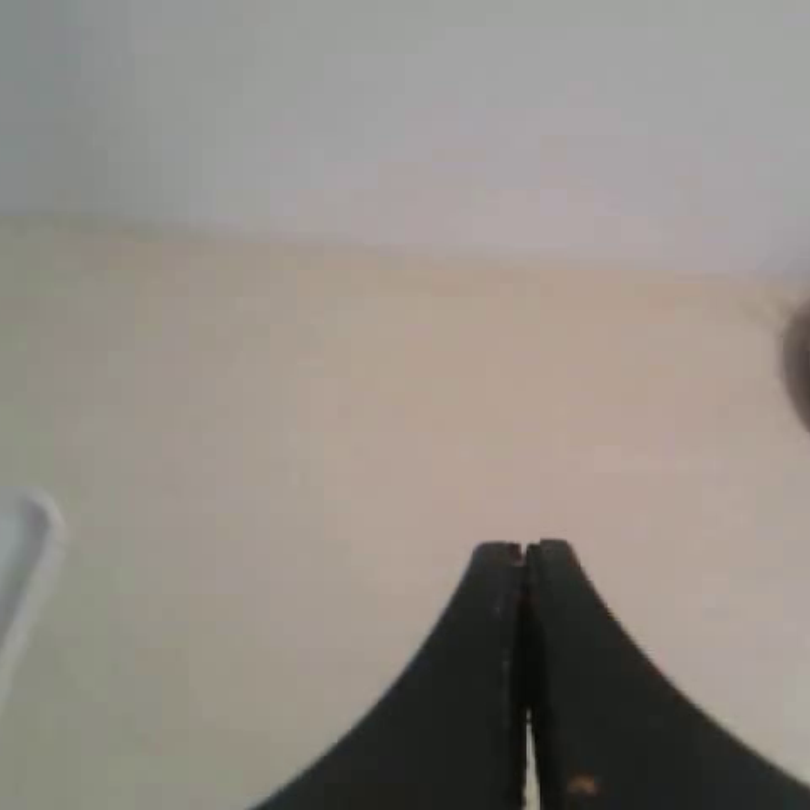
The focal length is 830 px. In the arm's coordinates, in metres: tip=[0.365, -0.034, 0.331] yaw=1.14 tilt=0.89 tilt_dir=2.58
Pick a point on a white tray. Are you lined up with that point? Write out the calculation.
White tray: at (16, 523)
Going straight down, the gripper lands at: (389, 780)
Gap right in the picture ≈ -0.204 m
Gap up in the picture ≈ 0.119 m
Picture right, in the arm's axes = (cos(yaw), sin(yaw)) = (cos(1.14), sin(1.14)) = (0.418, 0.909)
Picture up, in the arm's axes = (-sin(yaw), cos(yaw)) = (-0.909, 0.418)
Move = gap right * picture right + gap up * picture up = -0.204 * (0.418, 0.909) + 0.119 * (-0.909, 0.418) = (-0.193, -0.136) m
New position = tip + move = (0.365, -0.034) + (-0.193, -0.136) = (0.172, -0.170) m
Length of the move = sqrt((-0.193)^2 + (-0.136)^2) = 0.236 m
Lined up (within 0.02 m)? 0.236 >= 0.02, so no
